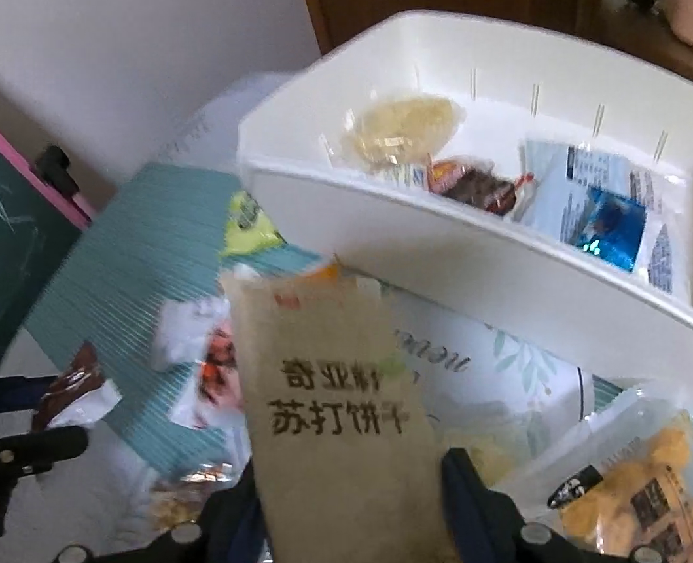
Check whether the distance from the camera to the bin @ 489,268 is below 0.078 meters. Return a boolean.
False

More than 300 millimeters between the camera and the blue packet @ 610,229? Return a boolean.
False

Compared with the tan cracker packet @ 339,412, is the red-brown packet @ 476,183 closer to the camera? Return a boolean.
False

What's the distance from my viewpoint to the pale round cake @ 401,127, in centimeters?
Approx. 28.2 centimeters.

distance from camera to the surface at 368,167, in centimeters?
Approx. 28.4 centimeters.

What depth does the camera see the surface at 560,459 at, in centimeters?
Approx. 12.8 centimeters.

